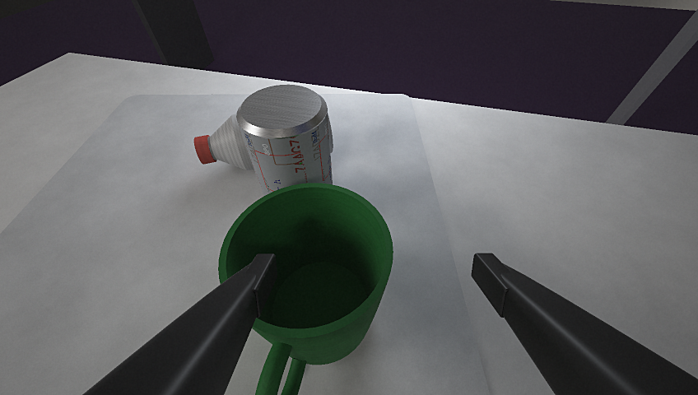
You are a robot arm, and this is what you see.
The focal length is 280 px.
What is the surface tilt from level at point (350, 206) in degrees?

88°

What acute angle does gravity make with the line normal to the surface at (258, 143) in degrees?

90°

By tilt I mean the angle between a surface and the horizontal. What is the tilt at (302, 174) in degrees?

90°

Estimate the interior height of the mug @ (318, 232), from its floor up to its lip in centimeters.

9 cm

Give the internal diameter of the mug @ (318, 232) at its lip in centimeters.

9 cm

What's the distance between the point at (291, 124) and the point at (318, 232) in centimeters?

8 cm

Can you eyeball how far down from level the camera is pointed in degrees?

50°

